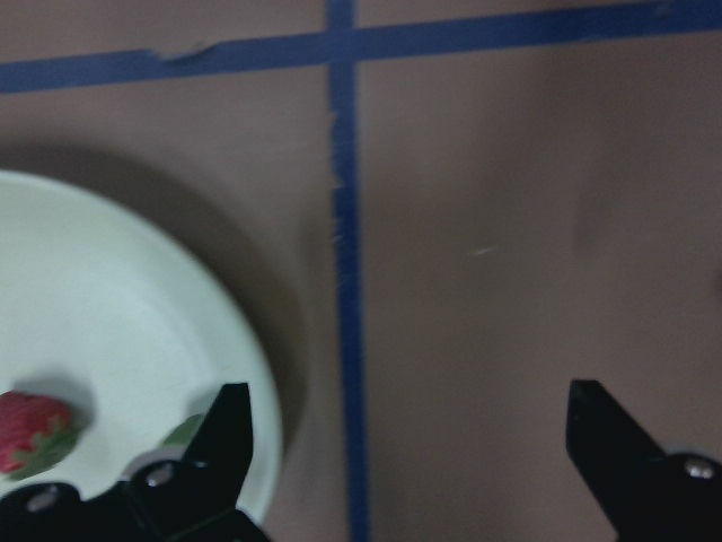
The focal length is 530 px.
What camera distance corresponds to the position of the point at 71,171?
189 millimetres

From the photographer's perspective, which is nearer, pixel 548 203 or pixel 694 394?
pixel 548 203

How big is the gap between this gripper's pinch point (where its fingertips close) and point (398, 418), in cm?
7.0

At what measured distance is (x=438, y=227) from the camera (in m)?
0.193

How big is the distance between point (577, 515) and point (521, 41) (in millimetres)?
206

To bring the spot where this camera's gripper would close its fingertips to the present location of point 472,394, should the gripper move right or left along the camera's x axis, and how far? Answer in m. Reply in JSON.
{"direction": "right", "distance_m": 0.031}

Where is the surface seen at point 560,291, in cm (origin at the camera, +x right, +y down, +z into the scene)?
(7.2, 0.9, 20.1)

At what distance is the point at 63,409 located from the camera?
0.217 metres

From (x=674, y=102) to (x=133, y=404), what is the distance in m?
0.233

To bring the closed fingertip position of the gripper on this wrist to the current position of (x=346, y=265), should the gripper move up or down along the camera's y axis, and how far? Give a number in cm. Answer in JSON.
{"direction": "up", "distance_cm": 4.0}

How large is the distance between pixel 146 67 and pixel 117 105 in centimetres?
1.7

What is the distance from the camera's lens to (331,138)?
0.182 m

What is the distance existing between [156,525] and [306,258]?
122 millimetres

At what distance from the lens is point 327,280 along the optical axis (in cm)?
20.2

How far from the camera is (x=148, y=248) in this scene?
0.184 m

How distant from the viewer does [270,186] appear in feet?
0.621

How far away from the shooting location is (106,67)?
0.176m

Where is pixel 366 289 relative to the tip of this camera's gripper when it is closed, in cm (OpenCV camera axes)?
(-1.3, -3.1, 4.4)

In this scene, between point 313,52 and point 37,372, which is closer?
point 313,52

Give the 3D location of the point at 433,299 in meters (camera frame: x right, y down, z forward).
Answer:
(0.025, 0.012, 0.204)

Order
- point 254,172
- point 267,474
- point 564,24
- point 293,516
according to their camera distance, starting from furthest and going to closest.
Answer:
point 293,516
point 267,474
point 254,172
point 564,24

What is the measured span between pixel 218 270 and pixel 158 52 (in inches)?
3.07

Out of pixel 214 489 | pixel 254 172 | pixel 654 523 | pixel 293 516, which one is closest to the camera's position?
pixel 654 523

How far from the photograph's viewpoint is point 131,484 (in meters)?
0.098

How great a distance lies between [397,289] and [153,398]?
11.1 cm

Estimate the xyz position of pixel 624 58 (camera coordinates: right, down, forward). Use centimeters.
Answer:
(8.2, -6.8, 16.9)

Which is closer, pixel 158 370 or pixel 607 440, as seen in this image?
pixel 607 440
